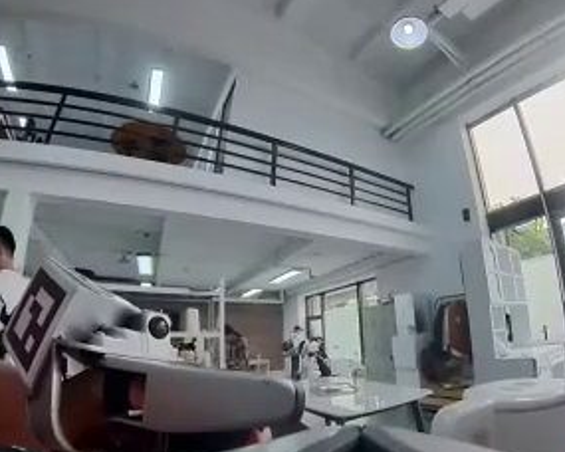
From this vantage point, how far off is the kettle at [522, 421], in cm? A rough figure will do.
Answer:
Roughly 18cm.
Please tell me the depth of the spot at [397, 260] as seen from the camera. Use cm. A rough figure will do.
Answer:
Roughly 414cm from the viewpoint.
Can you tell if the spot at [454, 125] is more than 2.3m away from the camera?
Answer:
yep
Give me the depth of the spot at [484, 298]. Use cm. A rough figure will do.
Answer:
It's 196cm away.
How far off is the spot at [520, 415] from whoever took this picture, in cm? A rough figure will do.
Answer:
18cm.
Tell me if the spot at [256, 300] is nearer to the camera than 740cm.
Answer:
yep
